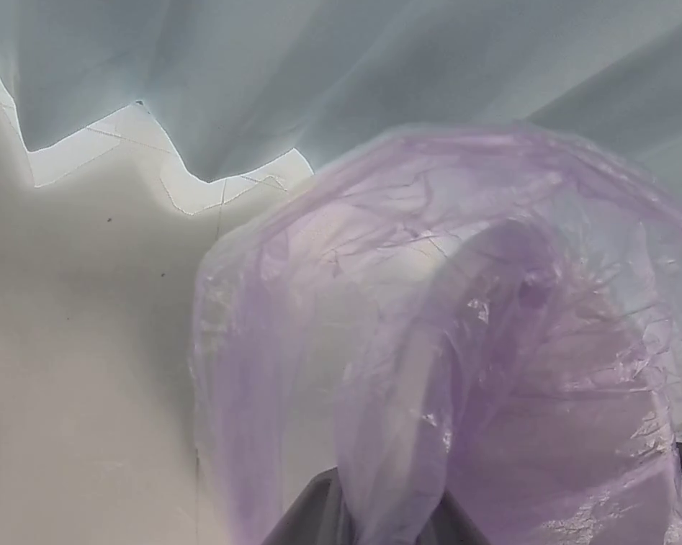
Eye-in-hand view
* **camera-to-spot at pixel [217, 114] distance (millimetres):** 322
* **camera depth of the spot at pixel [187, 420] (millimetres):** 339
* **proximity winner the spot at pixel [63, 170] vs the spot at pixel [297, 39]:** spot at pixel [297, 39]
